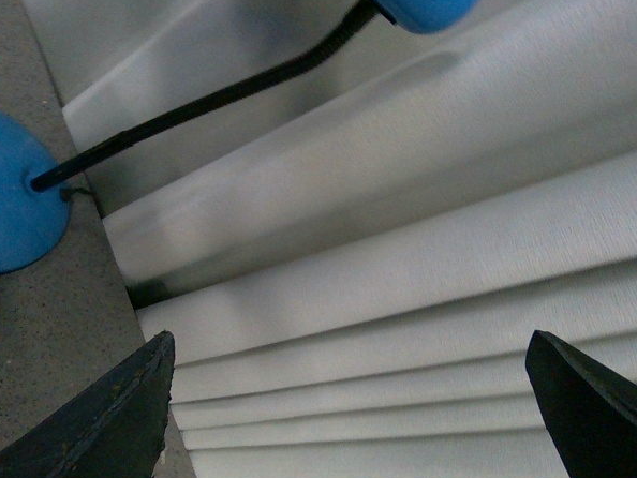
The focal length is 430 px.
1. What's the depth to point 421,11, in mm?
202 millimeters.
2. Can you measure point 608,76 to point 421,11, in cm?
It's about 10.6 centimeters.
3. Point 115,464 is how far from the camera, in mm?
It's 72 millimeters away.
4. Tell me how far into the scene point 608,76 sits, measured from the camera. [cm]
It's about 22.2 centimeters away.
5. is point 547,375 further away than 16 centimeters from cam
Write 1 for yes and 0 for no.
0
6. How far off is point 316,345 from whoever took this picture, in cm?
Somewhere near 31.3 centimeters.
